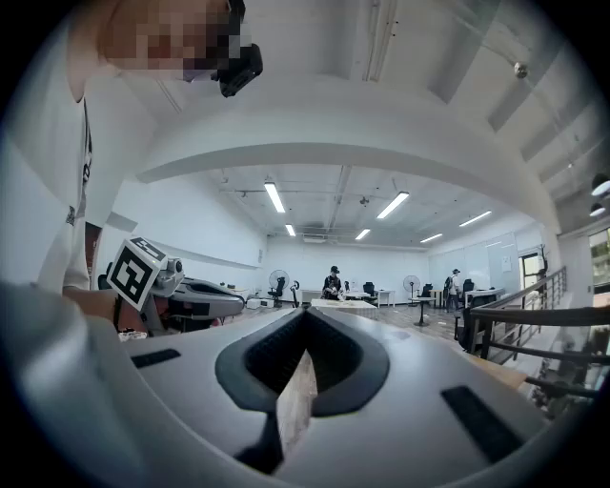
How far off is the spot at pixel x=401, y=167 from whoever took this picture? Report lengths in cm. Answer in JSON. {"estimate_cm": 104.3}
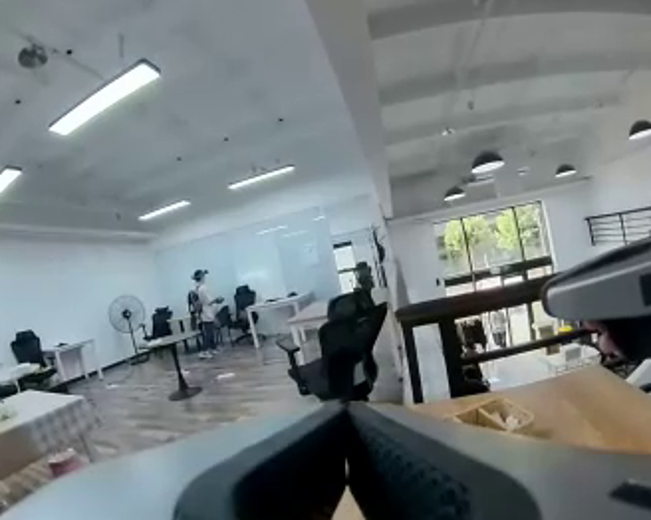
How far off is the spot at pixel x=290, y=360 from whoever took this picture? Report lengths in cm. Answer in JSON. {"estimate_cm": 209.7}
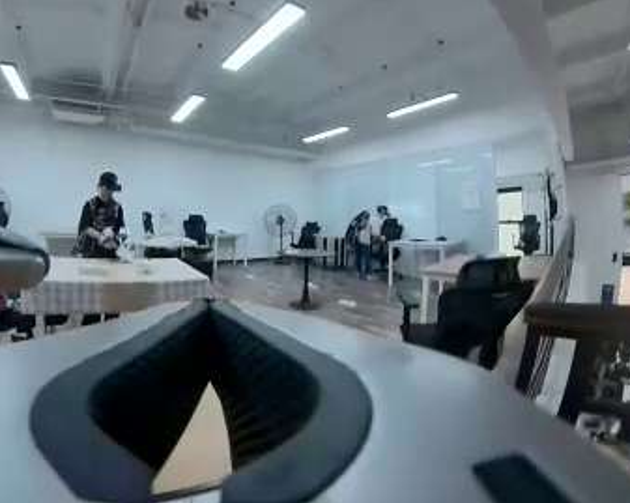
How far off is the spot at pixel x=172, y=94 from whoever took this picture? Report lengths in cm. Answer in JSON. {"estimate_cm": 449.2}
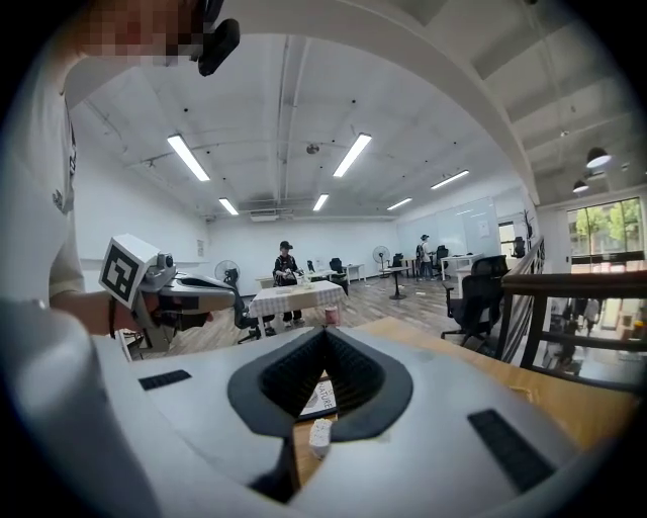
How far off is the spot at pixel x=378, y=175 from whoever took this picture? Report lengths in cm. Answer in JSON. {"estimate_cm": 473.7}
